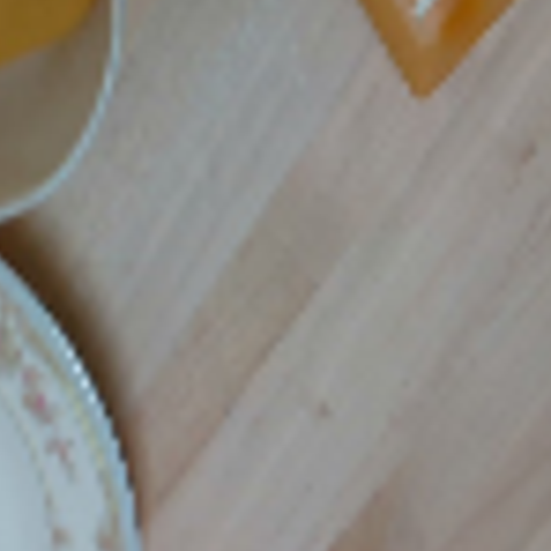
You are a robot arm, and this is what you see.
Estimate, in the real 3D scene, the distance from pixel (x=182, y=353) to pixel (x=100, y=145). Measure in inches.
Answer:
Looks like 3.0 in.
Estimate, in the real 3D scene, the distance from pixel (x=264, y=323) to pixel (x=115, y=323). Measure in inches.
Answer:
Looks like 2.4 in.
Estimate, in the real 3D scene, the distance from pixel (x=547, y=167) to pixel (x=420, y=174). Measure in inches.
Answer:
Looks like 1.9 in.
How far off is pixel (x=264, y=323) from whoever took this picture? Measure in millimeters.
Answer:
The camera is 379 mm from pixel (x=264, y=323).
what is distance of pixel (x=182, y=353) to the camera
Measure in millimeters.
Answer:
Roughly 383 mm from the viewpoint.
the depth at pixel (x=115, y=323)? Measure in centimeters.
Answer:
Roughly 37.7 cm.
